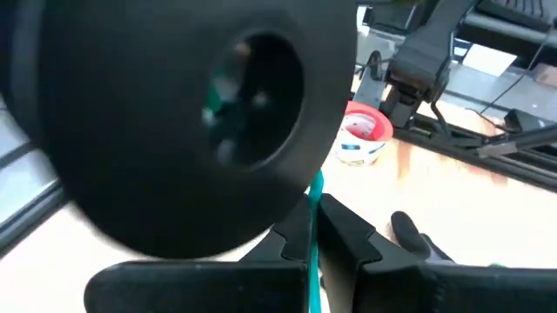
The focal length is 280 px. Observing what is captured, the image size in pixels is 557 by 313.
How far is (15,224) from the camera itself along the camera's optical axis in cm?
29.7

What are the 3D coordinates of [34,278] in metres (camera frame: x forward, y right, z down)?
(0.278, -0.245, 0.119)

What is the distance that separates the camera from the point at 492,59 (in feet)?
8.425

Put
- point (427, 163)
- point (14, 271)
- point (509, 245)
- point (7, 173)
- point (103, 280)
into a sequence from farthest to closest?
point (7, 173) > point (427, 163) > point (509, 245) > point (14, 271) > point (103, 280)

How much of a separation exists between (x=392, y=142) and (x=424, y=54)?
153 millimetres

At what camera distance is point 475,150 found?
1.544 ft

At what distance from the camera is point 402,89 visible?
45.9cm

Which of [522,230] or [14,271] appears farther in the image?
[522,230]

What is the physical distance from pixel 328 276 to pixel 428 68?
16.45 inches

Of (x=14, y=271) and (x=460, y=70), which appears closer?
(x=14, y=271)

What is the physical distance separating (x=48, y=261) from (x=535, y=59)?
38.67 inches

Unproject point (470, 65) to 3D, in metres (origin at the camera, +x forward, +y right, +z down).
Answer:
(2.672, 1.811, -0.899)

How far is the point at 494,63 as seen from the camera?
8.465 feet

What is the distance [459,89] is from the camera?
240.6 centimetres

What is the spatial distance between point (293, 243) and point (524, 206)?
526 mm

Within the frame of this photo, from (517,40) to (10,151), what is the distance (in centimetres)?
187.7

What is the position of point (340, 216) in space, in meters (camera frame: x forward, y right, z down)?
(0.082, 0.017, 0.016)

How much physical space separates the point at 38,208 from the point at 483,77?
3.250 meters

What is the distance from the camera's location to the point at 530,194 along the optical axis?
17.88 inches

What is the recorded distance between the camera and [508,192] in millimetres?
449

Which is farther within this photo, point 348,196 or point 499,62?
point 499,62

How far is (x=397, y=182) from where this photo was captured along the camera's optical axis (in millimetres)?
433

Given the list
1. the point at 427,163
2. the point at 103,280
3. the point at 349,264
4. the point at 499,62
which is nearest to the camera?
the point at 103,280
